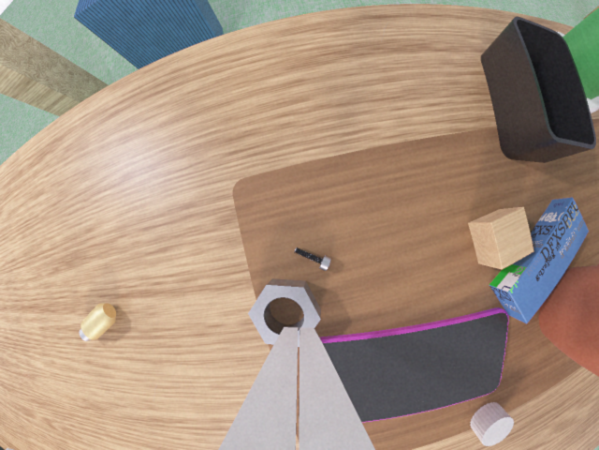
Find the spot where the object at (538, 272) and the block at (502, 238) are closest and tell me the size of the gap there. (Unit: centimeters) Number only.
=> 0.7
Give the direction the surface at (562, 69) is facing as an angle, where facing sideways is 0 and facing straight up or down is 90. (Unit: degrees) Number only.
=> 0
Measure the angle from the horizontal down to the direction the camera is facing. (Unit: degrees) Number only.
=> 85
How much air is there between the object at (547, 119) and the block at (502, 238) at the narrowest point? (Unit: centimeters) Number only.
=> 4.1
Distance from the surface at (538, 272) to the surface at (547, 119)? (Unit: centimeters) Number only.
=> 10.2
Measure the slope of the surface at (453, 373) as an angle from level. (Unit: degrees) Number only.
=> 0
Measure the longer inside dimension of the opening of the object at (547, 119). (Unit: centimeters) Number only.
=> 9.1
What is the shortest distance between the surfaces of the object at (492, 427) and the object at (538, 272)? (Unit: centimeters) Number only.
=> 8.5
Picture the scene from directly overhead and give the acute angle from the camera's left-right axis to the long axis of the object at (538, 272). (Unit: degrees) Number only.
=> 42
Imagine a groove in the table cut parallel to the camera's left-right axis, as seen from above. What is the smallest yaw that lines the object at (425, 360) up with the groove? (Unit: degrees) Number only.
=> 6
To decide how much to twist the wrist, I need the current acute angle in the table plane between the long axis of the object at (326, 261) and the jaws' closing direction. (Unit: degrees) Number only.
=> 23
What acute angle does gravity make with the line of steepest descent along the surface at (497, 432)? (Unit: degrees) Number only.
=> 90
